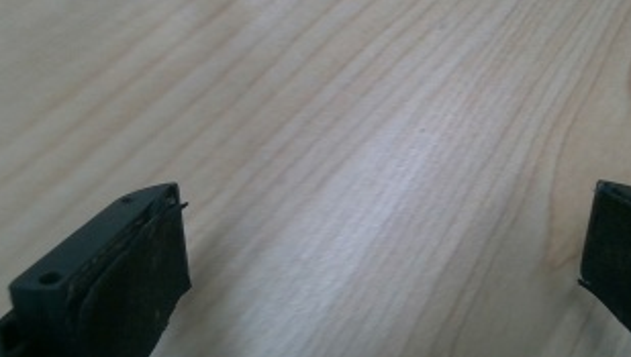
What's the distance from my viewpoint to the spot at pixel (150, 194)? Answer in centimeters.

Its depth is about 8.0 centimeters.

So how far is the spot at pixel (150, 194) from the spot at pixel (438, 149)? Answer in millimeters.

approx 73 millimeters

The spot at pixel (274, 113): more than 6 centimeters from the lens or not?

yes

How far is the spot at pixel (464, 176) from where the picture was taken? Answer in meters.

0.113 meters from the camera.

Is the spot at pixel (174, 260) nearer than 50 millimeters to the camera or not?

no

